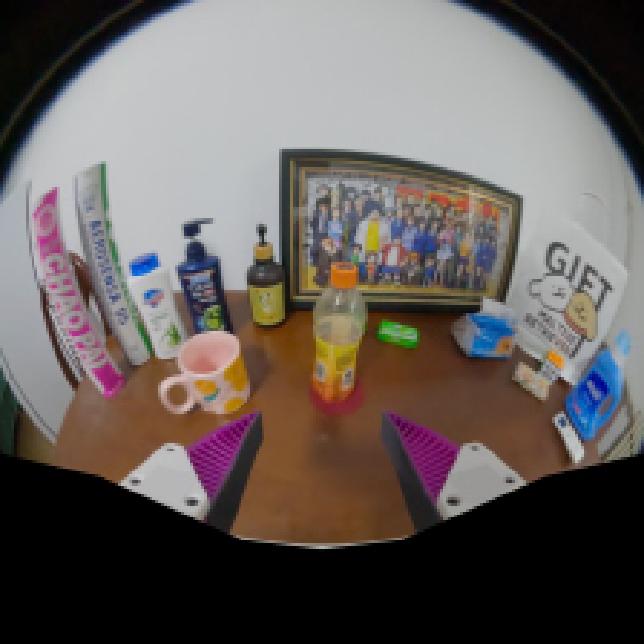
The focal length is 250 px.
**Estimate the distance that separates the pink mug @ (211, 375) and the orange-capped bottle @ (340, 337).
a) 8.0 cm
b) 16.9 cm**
b

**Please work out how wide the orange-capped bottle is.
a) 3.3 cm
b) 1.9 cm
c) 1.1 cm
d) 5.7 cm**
d

